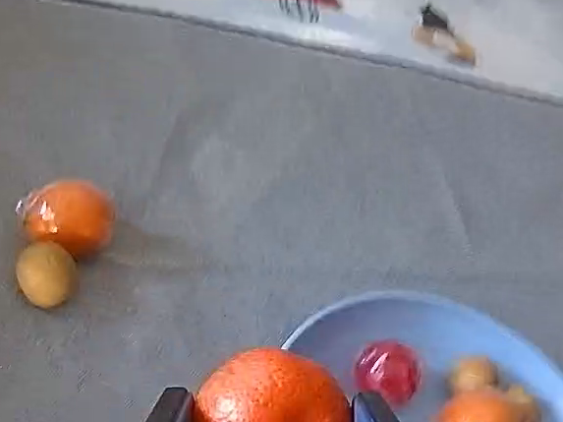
Q1. Would the gripper, opening to 10cm, be wide enough for the plastic-wrapped orange fruit at (71, 211)?
Options: Yes | No
A1. Yes

Q2. Which side of the image should the plastic-wrapped orange fruit at (71, 211) move toward to become horizontally centred?
Options: left | right
A2. right

